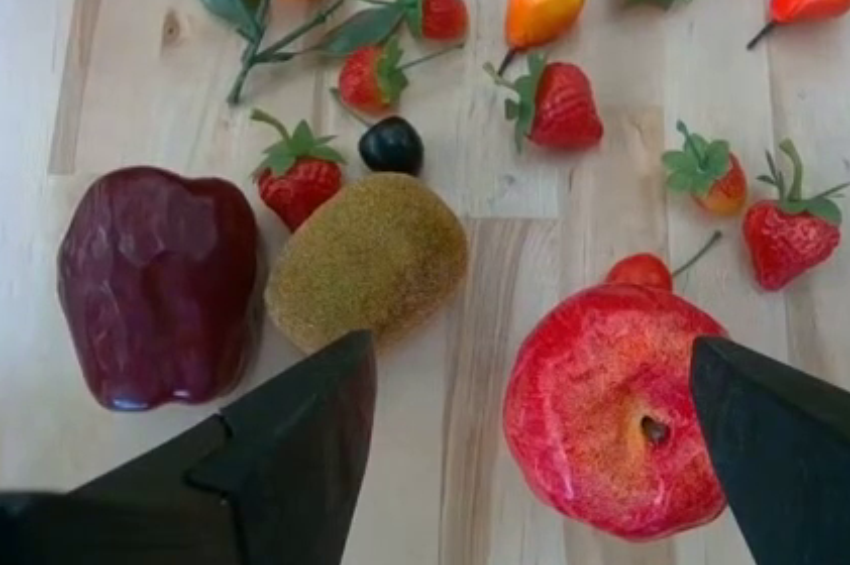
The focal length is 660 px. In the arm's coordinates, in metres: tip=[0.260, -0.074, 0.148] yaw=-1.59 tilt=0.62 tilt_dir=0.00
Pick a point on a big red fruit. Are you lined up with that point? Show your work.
Big red fruit: at (610, 406)
Going straight down, the gripper lands at: (516, 391)
Gap right in the picture ≈ 0.025 m
Gap up in the picture ≈ -0.005 m
Picture right, in the arm's axes = (cos(yaw), sin(yaw)) = (cos(-1.59), sin(-1.59)) = (-0.019, -1.000)
Picture up, in the arm's axes = (-sin(yaw), cos(yaw)) = (1.000, -0.019)
Move = gap right × picture right + gap up × picture up = 0.025 × (-0.019, -1.000) + (-0.005) × (1.000, -0.019) = (-0.005, -0.025) m
Target = tip + move = (0.260, -0.074) + (-0.005, -0.025) = (0.255, -0.099) m
Length of the move = √((-0.005)² + (-0.025)²) = 0.025 m
Lined up (within 0.02 m)? 0.025 ≥ 0.02, so no
